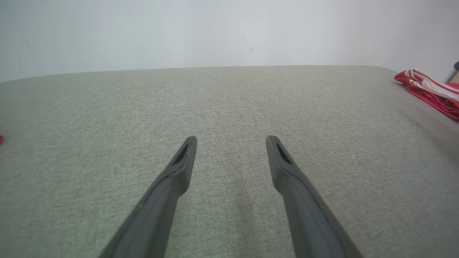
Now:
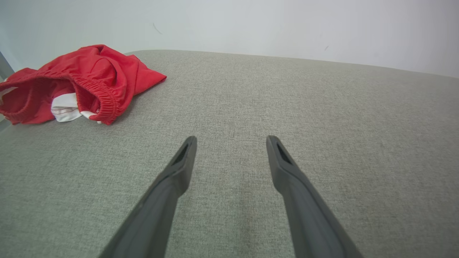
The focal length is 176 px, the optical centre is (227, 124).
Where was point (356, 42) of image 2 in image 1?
[277, 42]
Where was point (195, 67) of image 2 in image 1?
[65, 105]
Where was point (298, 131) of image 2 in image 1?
[204, 199]
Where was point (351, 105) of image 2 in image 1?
[274, 132]
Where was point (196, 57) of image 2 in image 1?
[75, 85]
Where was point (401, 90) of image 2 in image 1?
[324, 96]
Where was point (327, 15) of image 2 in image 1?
[244, 16]
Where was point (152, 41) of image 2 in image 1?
[33, 62]
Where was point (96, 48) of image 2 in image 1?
out of view
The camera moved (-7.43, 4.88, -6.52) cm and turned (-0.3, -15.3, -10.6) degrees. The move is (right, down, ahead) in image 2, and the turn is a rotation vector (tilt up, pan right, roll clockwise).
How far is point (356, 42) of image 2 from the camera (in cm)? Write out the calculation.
Match in image 1: (277, 42)
Lens distortion: too large to triangulate
Depth by eye ≈ 55.8 cm
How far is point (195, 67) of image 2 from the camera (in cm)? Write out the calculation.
Match in image 1: (65, 105)
Lens distortion: too large to triangulate
Depth by eye ≈ 32.6 cm
